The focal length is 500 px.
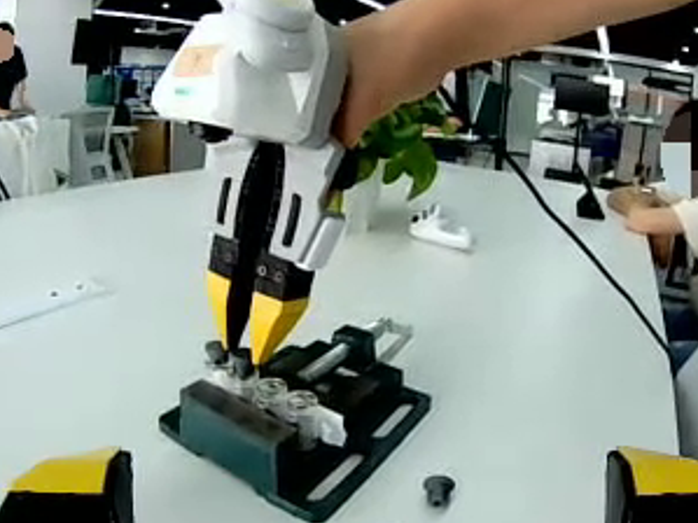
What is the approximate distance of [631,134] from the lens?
4322mm

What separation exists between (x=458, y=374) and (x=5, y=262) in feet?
1.96

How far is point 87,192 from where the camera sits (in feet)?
3.35

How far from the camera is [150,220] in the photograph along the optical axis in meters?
0.82

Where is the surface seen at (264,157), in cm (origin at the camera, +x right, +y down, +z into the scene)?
(-4.5, -5.6, 25.9)

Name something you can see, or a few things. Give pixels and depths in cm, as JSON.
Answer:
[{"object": "small dark vise", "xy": [299, 442], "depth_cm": 26.3}]

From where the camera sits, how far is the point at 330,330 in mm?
482

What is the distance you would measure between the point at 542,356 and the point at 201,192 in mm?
867

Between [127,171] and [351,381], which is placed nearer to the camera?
[351,381]

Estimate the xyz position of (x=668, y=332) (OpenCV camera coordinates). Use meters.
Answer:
(0.808, 0.186, 1.052)

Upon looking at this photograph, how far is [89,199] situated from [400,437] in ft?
2.95

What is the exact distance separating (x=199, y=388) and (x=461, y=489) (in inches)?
6.81

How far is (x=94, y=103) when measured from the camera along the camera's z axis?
134.77 inches

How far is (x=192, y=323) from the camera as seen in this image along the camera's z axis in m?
0.47

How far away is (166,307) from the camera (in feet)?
1.64

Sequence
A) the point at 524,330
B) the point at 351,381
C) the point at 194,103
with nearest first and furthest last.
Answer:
the point at 194,103 < the point at 351,381 < the point at 524,330

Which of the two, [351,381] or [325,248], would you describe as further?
[351,381]

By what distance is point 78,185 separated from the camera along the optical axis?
1091 mm
